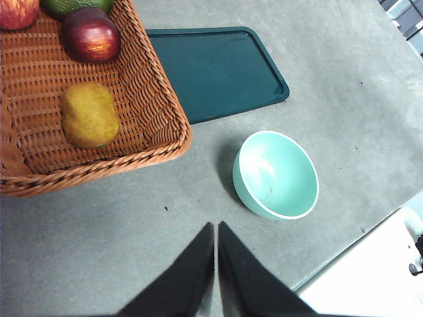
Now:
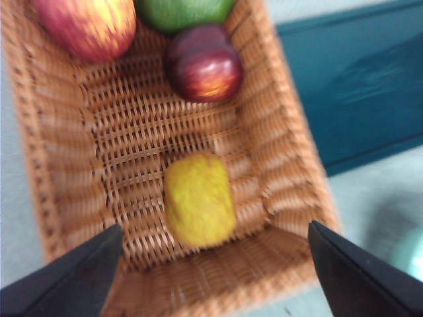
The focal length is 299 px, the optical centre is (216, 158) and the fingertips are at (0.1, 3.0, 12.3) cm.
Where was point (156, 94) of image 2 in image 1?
[54, 59]
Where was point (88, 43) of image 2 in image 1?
[2, 6]
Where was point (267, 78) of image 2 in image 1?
[138, 44]
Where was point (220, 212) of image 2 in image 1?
[107, 115]
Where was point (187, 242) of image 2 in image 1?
[81, 136]
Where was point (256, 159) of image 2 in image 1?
[135, 104]
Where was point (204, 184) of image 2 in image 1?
[94, 95]
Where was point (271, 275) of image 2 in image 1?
[147, 152]
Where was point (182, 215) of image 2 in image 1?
[78, 114]
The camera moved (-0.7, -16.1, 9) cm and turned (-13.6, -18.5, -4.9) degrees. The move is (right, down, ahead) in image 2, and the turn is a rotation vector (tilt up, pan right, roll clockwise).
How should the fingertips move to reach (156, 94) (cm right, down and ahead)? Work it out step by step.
Same point in image 1: (54, 59)
Lens distortion: small
With the camera's turn undone = (54, 59) rotated by (13.6, 18.5, 4.9) degrees = (164, -22)
Shift in y = -22 - 94 = -116 px
Pixels from centre = -22 - 158 = -180 px
Depth = (focal length * move down - pixels from centre * move ahead) / shift = (299 * (-16.1) - (-180) * 9) / (-116) = (-4813.9 - (-1620)) / (-116) = -3193.9 / (-116) = 27.5 cm
Right of the camera = (x - centre x) * depth / focal length = (156 - 216) * 27.5 / 299 = -5.5 cm
Down from the camera = (y - centre y) * depth / focal length = (94 - 158) * 27.5 / 299 = -5.9 cm
Offset = (right, down, depth) - fingertips = (-5.5, -5.9, 27.5) - (0.1, 3.0, 12.3) = (-5.6, -8.9, 15.2) cm
Between the fingers? no
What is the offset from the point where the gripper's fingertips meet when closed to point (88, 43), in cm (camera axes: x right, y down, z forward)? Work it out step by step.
Same point in image 1: (2, 6)
Lens distortion: small
With the camera's turn undone = (2, 6) rotated by (13.6, 18.5, 4.9) degrees = (119, -77)
Shift in y = -77 - 43 = -120 px
Pixels from centre = -77 - 158 = -235 px
Depth = (focal length * move down - pixels from centre * move ahead) / shift = (299 * (-16.1) - (-235) * 9) / (-120) = (-4813.9 - (-2115)) / (-120) = -2698.9 / (-120) = 22.5 cm
Right of the camera = (x - centre x) * depth / focal length = (88 - 216) * 22.5 / 299 = -9.6 cm
Down from the camera = (y - centre y) * depth / focal length = (43 - 158) * 22.5 / 299 = -8.7 cm
Offset = (right, down, depth) - fingertips = (-9.6, -8.7, 22.5) - (0.1, 3.0, 12.3) = (-9.7, -11.7, 10.2) cm
Between the fingers? no
